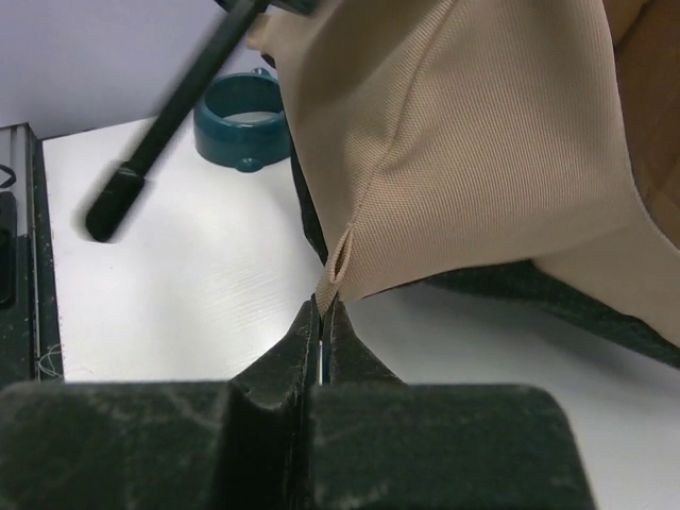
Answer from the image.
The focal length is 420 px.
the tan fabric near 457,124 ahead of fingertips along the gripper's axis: 1.6in
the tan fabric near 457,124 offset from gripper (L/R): 1.7in to the right
